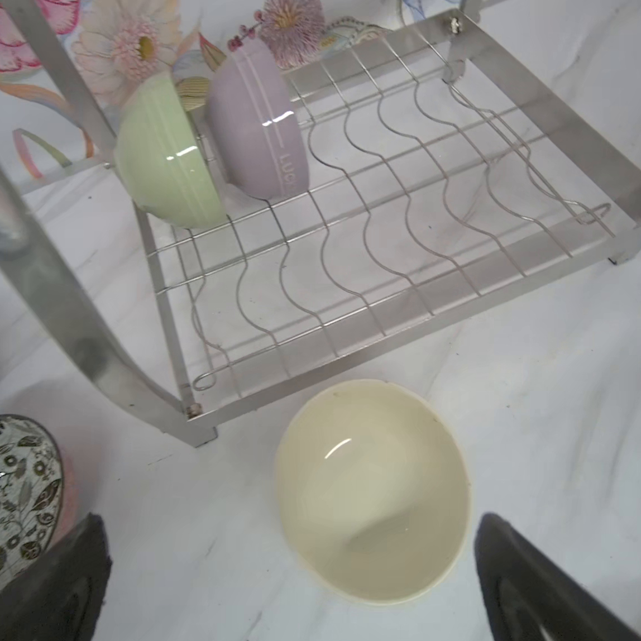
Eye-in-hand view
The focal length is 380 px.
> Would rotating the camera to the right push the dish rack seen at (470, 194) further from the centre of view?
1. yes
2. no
2. no
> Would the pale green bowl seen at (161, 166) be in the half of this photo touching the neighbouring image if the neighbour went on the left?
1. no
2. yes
2. yes
